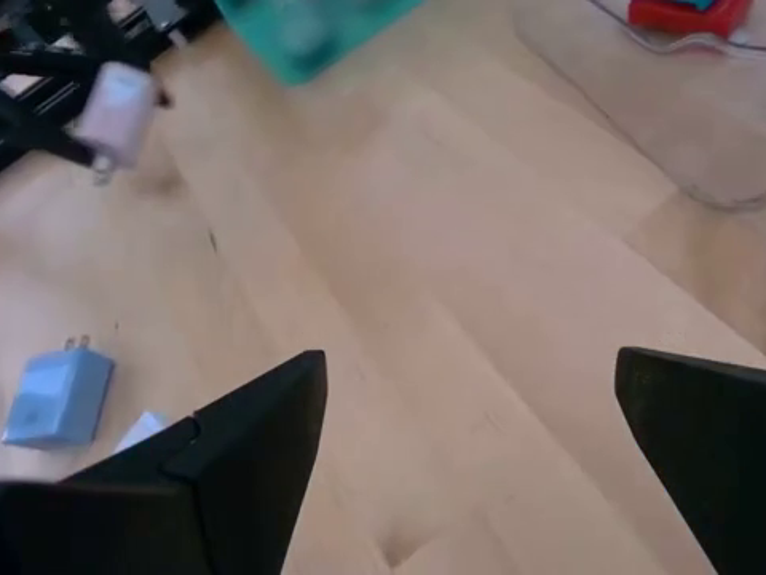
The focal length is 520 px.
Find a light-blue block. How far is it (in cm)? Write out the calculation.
Pixel: (64, 384)
Edge pixels: (45, 447), (72, 349)
Apparent size = sqrt((72 - 45)^2 + (447 - 349)^2) = 102 px
Actual size ≈ 6.0 cm
Distance from the camera = focal length * actual size / apparent size = 520 * 6.0 / 102 = 30.6 cm
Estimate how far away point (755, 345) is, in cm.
22.7
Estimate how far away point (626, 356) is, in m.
0.105
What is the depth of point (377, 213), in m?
0.335
